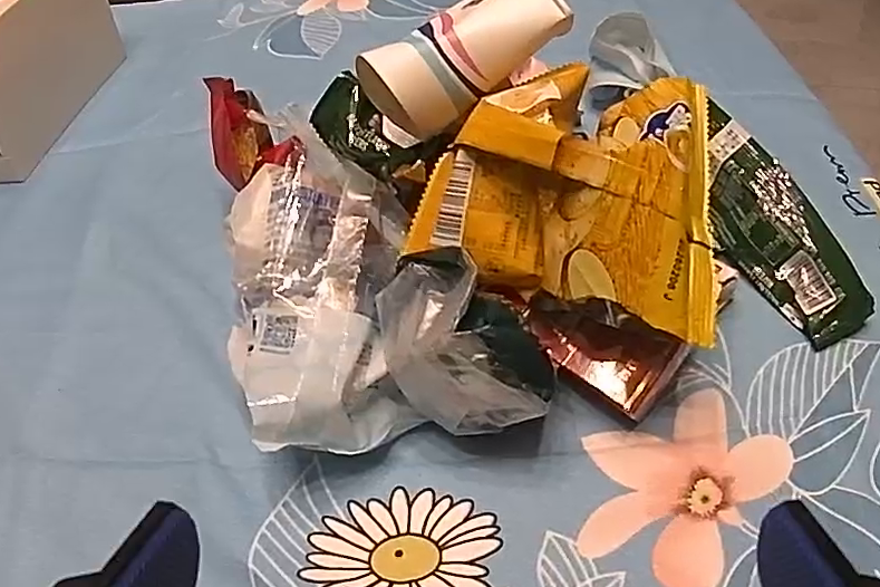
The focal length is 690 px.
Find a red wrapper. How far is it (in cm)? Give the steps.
Pixel: (615, 362)
Endpoints: (530, 312), (669, 387)
Span in the image = sqrt((669 - 530)**2 + (387 - 312)**2) = 158 px
Real span ~ 6.7 cm
Distance = focal length * real span / span in the image = 690 * 6.7 / 158 = 29.3 cm
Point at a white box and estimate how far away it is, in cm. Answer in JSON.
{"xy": [0, 79], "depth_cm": 38.2}
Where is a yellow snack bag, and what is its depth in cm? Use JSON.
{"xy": [590, 204], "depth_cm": 23.7}
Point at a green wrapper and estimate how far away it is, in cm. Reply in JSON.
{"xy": [774, 217], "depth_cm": 31.4}
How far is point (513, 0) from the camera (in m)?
0.284
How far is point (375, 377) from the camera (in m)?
0.264
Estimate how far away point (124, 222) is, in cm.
38.2
